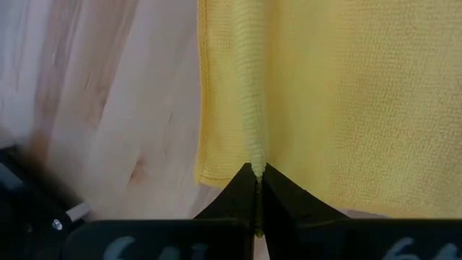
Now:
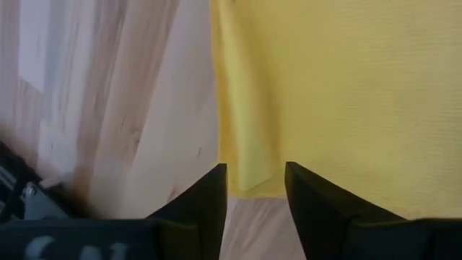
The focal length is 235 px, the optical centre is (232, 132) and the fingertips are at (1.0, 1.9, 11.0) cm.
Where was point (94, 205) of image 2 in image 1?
[53, 172]
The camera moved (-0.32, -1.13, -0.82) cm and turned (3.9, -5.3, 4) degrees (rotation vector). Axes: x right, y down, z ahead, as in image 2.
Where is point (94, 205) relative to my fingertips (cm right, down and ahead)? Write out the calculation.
Match in image 1: (53, 172)
Lens distortion: small
With the camera's turn undone = (53, 172) rotated by (-3.9, 5.3, -4) degrees = (86, 197)
Parallax in x = 86 - 94 = -8 px, too small to triangulate
Depth by eye ≈ 23.7 cm
Right of the camera ≈ -14.1 cm
Down from the camera ≈ 7.4 cm
From the fingertips = (right, down, depth) - fingertips = (-14.1, 7.4, 23.7) - (1.0, 1.9, 11.0) = (-15.1, 5.5, 12.7) cm
Between the fingers? no
